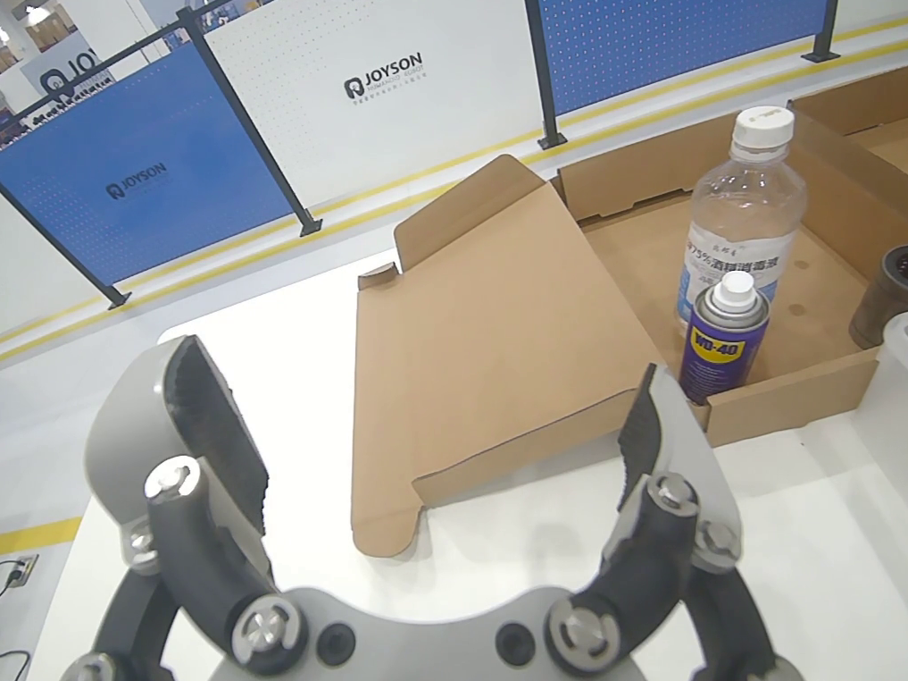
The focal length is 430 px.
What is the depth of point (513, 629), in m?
0.06
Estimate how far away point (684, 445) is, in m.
0.09
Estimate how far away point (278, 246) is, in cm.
249.3
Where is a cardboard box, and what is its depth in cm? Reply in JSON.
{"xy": [503, 351], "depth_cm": 37.3}
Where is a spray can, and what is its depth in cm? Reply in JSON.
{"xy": [729, 315], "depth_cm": 25.5}
